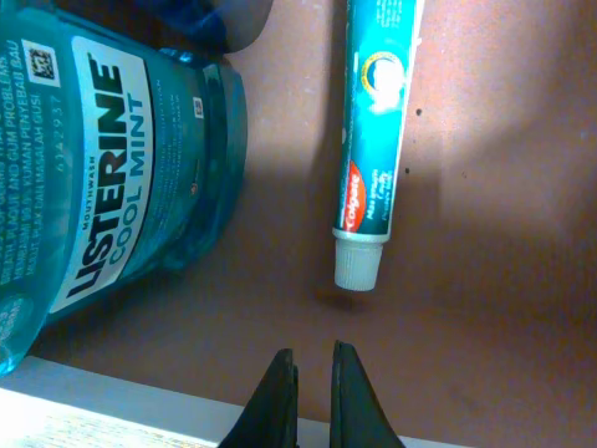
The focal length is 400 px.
**Question:** Which of pixel (143,197) and pixel (506,298) is at the front, depth-wise?
**Answer:** pixel (143,197)

**Question:** How far are pixel (506,298) and pixel (151,168) from each other?
**Answer:** around 143mm

**Question:** What's the camera depth reading for pixel (340,166)?
**Answer:** around 164mm

**Question:** Could you estimate how far pixel (336,274) is from the camera?
**Answer:** around 155mm

**Question:** Quick one: depth of pixel (342,96)?
**Answer:** around 158mm

**Question:** Guess how far pixel (217,25) is from the lens.
**Answer:** around 134mm

**Question:** How far apart, point to point, are pixel (217,25) and pixel (336,274)?
**Answer:** around 98mm

